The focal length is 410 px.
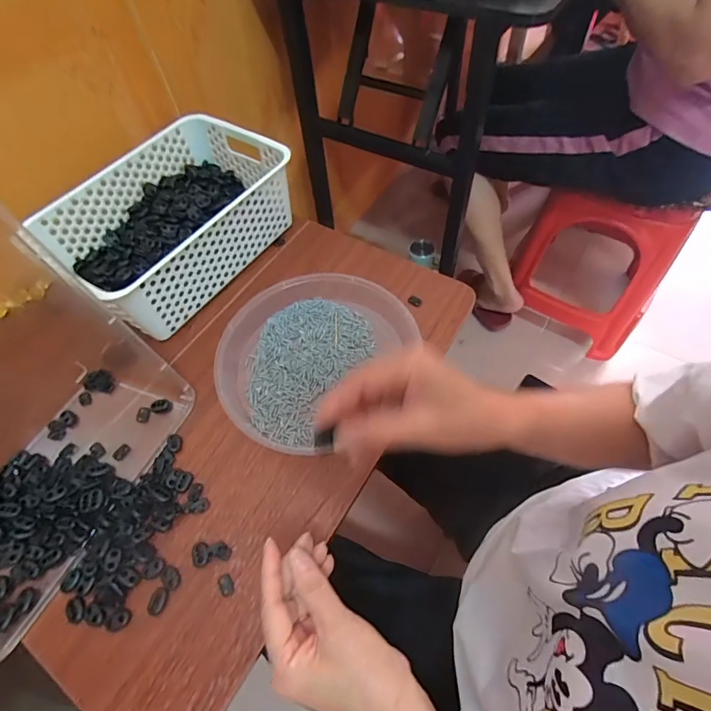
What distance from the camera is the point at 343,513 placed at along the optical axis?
16.48 inches

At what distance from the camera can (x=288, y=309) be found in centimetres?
54.6

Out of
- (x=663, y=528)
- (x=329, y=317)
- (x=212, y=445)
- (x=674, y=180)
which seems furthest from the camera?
(x=674, y=180)

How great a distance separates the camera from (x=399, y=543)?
0.87 meters

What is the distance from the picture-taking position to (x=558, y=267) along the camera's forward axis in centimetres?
127.0

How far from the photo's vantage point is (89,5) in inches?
20.49

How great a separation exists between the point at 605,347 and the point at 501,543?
85.3 centimetres

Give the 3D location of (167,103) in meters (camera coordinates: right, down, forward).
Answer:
(-0.307, -0.411, 0.671)

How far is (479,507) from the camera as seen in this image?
0.59 metres

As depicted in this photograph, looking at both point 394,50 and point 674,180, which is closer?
point 674,180

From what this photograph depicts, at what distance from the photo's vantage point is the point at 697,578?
20.0 centimetres

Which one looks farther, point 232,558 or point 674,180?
point 674,180

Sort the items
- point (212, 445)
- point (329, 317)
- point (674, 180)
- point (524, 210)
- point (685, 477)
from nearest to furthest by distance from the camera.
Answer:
point (685, 477) < point (212, 445) < point (329, 317) < point (674, 180) < point (524, 210)

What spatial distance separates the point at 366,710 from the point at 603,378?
3.693 feet

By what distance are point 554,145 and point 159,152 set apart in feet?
2.21

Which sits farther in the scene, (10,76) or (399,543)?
(399,543)

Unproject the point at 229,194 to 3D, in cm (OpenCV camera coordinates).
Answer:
(-19.0, -24.3, 61.9)

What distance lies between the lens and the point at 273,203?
0.57 m

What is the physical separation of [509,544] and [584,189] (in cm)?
65.7

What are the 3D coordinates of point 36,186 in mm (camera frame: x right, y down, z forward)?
(-457, -241, 589)

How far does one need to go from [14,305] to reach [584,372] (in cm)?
123.3

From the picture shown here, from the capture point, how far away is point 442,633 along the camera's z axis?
1.415 feet

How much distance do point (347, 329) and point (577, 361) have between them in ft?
2.77
